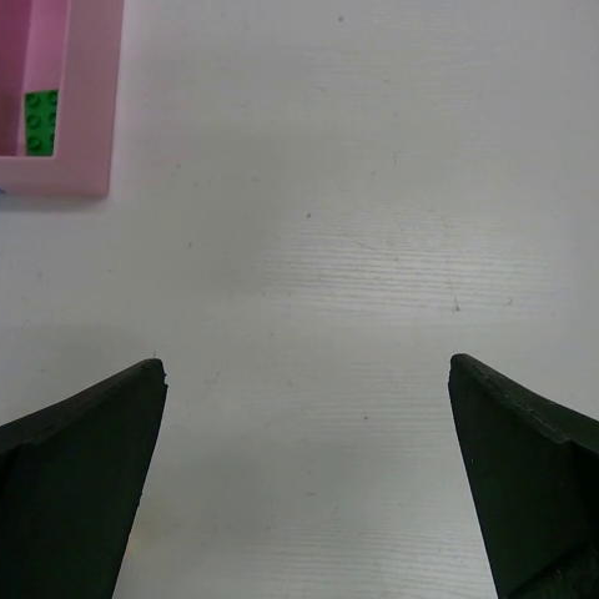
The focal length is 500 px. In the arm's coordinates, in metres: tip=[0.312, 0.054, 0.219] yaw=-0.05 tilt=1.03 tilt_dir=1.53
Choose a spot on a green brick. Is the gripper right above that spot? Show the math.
Green brick: pixel (39, 102)
Spot straight below the gripper: (321, 374)
Error right in the image ≈ -0.200 m
Error up in the image ≈ 0.192 m
Image right, in the arm's axes = (cos(yaw), sin(yaw)) = (cos(-0.05), sin(-0.05)) = (0.999, -0.050)
Image up, in the arm's axes = (-sin(yaw), cos(yaw)) = (0.050, 0.999)
Move = error right · image right + error up · image up = -0.200 · (0.999, -0.050) + 0.192 · (0.050, 0.999) = (-0.190, 0.202) m
Target = tip + move = (0.312, 0.054) + (-0.190, 0.202) = (0.122, 0.256) m
Distance to move = √((-0.190)² + 0.202²) = 0.277 m
Lined up (within 0.02 m)? 0.277 ≥ 0.02, so no
